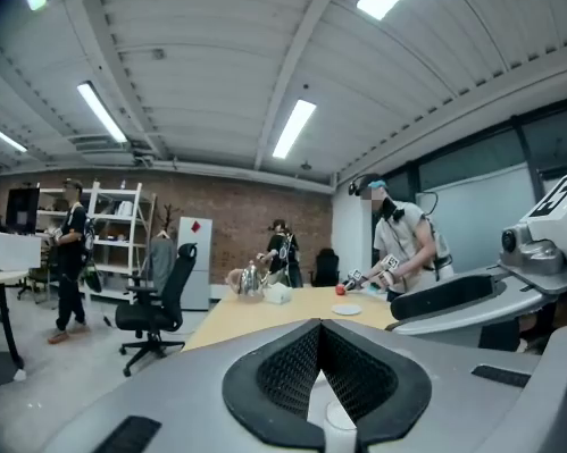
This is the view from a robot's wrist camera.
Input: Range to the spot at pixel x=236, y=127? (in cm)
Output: 248
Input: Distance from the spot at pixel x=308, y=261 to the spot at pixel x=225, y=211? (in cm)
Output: 204
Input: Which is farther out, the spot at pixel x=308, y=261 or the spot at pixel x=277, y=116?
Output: spot at pixel x=308, y=261
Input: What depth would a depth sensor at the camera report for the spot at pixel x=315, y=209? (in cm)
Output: 394
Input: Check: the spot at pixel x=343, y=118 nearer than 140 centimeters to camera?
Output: no
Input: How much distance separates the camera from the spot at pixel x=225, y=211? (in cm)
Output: 342
